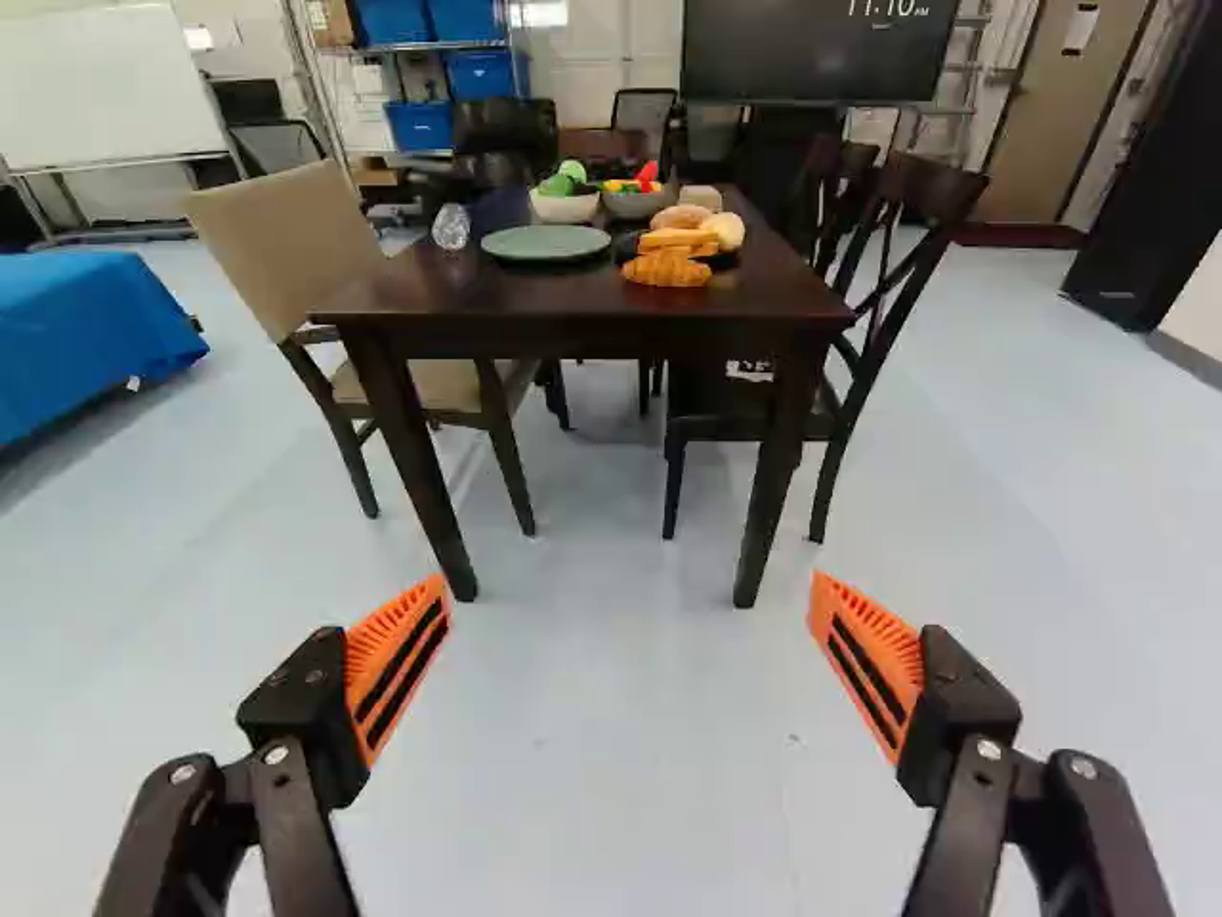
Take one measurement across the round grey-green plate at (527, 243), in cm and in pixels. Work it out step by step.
Actual size: about 24.1 cm
Edge pixels: (482, 243), (610, 243)
Apparent size = 610 - 482 = 128 px
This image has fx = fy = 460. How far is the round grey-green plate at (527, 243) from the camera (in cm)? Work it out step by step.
Depth = focal length * actual size / apparent size = 460 * 24.1 / 128 = 86.6 cm
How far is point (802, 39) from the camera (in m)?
2.93
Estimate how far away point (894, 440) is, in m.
1.59
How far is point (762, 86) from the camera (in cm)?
311.6
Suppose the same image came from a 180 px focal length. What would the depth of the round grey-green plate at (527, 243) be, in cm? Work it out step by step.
Depth = focal length * actual size / apparent size = 180 * 24.1 / 128 = 33.9 cm
